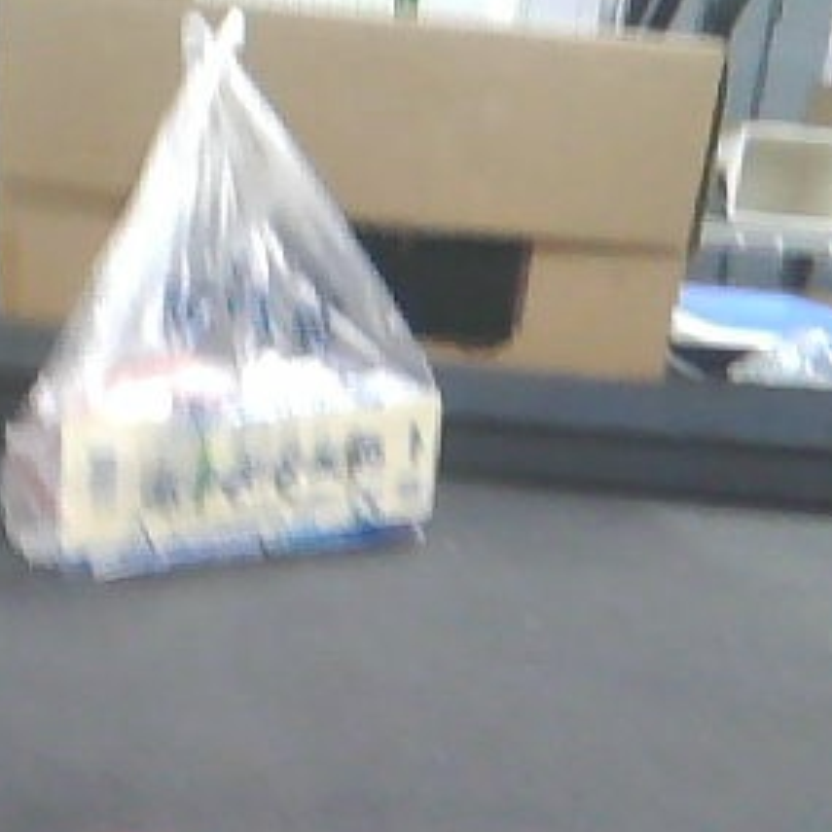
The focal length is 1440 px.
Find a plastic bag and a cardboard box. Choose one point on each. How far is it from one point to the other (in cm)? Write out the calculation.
Plastic bag: at (232, 401), depth ≈ 70.6 cm
Cardboard box: at (556, 147), depth ≈ 89.4 cm
Gap in the image plane ≈ 27.2 cm
Depth gap = 89.4 - 70.6 = 18.8 cm
Distance = √(gap in the image plane² + depth gap²) = √(27.2² + 18.8²) = 33.1 cm
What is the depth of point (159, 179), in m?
0.700
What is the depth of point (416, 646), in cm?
64.4
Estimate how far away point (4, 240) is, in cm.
93.0
